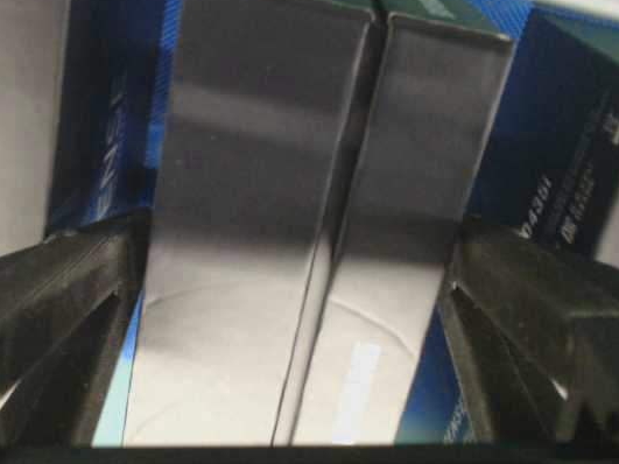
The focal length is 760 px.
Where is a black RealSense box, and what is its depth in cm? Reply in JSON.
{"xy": [280, 42], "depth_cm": 12.0}
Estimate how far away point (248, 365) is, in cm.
14.5
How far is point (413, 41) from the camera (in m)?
0.119
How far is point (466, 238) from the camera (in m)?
0.131
